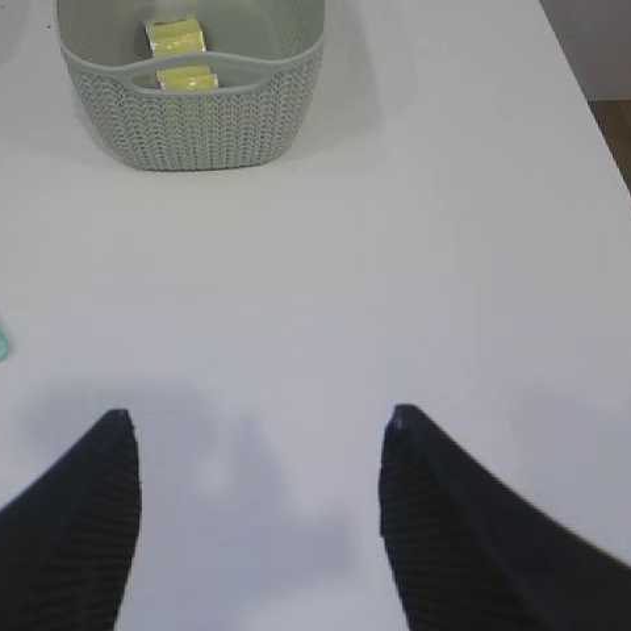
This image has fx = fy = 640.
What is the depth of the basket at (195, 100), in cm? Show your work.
Actual size ~ 13.6 cm
Edge pixels: (74, 86), (314, 86)
Apparent size = 314 - 74 = 240 px
Depth = focal length * actual size / apparent size = 640 * 13.6 / 240 = 36.3 cm
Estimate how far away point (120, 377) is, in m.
0.34
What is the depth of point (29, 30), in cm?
49.1
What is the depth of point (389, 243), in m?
0.39
